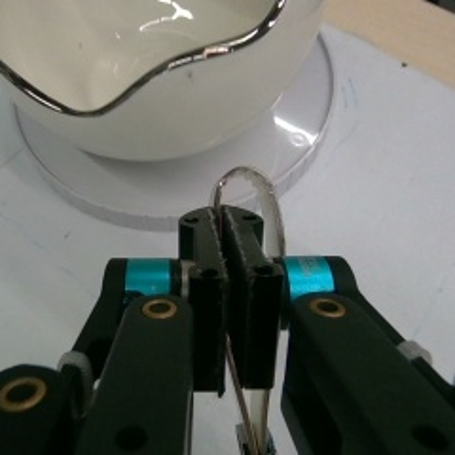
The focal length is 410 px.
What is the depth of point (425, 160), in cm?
20.3
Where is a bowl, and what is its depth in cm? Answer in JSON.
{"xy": [95, 52], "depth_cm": 21.2}
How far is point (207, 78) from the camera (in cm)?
12.1
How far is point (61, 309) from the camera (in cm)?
18.1
